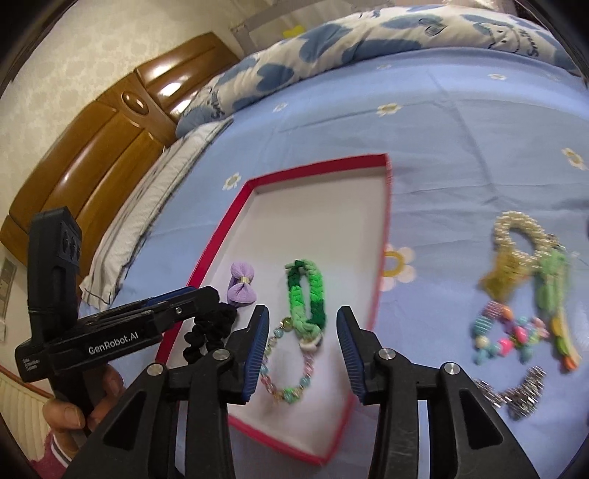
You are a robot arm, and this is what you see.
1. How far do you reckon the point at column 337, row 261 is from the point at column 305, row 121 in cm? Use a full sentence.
Taking depth into account, the point at column 337, row 261 and the point at column 305, row 121 are 35.1 cm apart.
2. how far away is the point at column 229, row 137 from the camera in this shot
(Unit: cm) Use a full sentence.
Along the camera's viewing axis, the point at column 229, row 137 is 60.2 cm out.
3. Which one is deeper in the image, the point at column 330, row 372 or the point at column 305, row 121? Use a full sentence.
Of the point at column 305, row 121 and the point at column 330, row 372, the one sitting further away is the point at column 305, row 121.
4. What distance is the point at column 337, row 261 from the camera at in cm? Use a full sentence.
The z-distance from the camera to the point at column 337, row 261 is 20.6 cm.
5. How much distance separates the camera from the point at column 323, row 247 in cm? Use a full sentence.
In camera coordinates, the point at column 323, row 247 has a depth of 22.2 cm.
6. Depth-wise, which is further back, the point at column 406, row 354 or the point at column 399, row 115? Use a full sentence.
Between the point at column 399, row 115 and the point at column 406, row 354, the one that lies farther from the camera is the point at column 399, row 115.
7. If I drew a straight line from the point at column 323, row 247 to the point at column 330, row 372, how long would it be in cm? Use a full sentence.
The straight-line distance between the point at column 323, row 247 and the point at column 330, row 372 is 11.7 cm.
